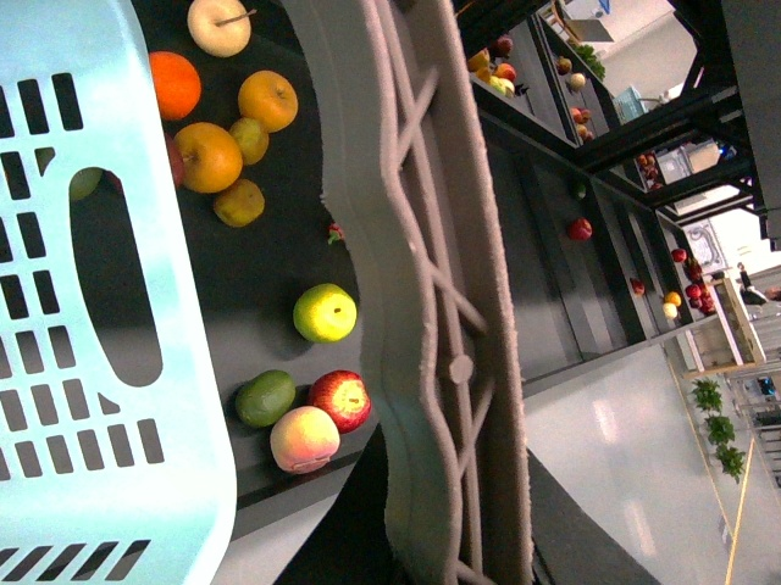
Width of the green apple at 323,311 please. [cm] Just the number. 7.9
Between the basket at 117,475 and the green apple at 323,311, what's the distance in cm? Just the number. 39.5
